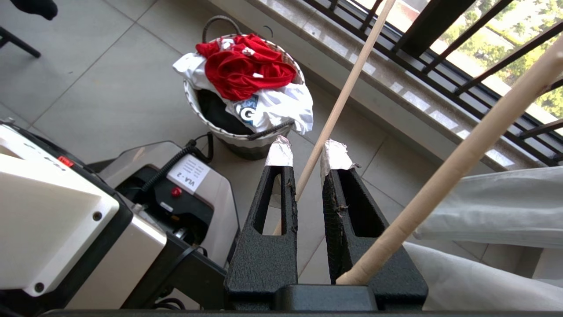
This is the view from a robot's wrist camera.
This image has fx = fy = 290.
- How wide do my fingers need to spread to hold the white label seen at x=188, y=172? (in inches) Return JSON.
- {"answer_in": 3.8}
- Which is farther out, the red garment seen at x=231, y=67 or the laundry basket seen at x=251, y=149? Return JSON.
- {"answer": "laundry basket"}
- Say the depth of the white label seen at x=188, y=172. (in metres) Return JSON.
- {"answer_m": 0.896}
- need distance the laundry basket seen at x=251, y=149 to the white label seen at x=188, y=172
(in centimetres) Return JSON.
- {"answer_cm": 21.9}
